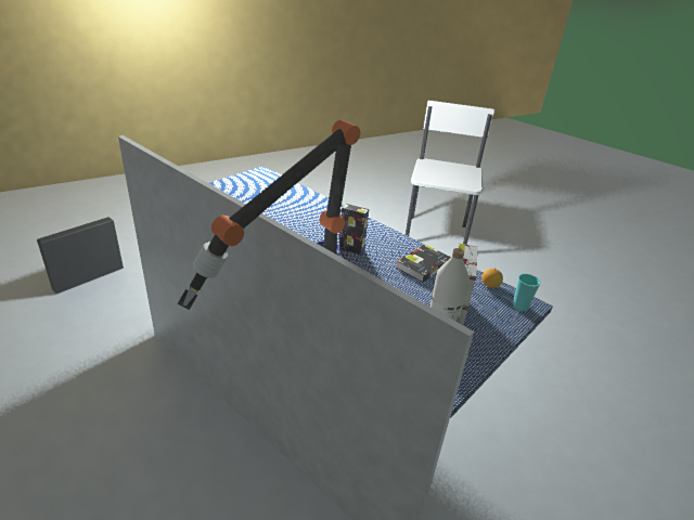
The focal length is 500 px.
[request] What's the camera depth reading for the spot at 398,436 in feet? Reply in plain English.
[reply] In camera coordinates, the spot at 398,436 has a depth of 4.5 feet.
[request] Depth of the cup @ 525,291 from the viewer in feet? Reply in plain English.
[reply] The depth of the cup @ 525,291 is 5.2 feet.
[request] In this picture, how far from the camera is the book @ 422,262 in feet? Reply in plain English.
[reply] The estimated depth of the book @ 422,262 from the camera is 5.8 feet.
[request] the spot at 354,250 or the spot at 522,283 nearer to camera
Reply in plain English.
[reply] Of the spot at 522,283 and the spot at 354,250, the one nearer the lens is the spot at 522,283.
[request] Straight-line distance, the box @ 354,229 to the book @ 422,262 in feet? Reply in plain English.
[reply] The distance of the box @ 354,229 from the book @ 422,262 is about 0.9 feet.
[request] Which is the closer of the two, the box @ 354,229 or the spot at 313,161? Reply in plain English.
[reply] Of the box @ 354,229 and the spot at 313,161, nearest the camera position is the spot at 313,161.
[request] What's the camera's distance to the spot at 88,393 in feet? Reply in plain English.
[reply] Looking through the camera, the spot at 88,393 is about 6.9 feet away.
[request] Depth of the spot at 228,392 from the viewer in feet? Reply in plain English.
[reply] In this image, the depth of the spot at 228,392 is roughly 6.7 feet.
